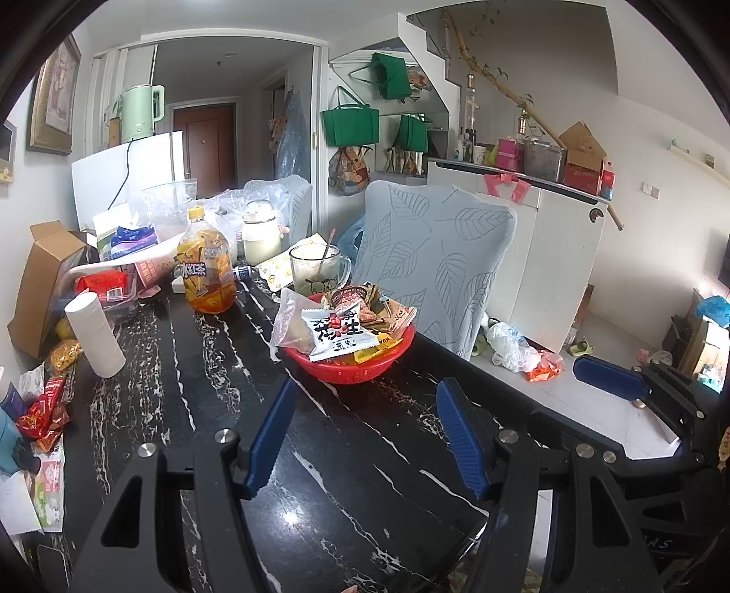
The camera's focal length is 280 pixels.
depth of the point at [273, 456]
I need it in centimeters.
About 8.2cm.

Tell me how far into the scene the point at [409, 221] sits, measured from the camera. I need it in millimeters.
It's roughly 709mm from the lens.

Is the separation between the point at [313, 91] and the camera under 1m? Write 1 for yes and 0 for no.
0

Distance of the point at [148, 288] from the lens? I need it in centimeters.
Maybe 54.9cm.

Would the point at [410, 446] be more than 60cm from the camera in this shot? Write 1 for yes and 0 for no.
0

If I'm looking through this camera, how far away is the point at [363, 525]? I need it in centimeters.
Depth: 19.3cm.

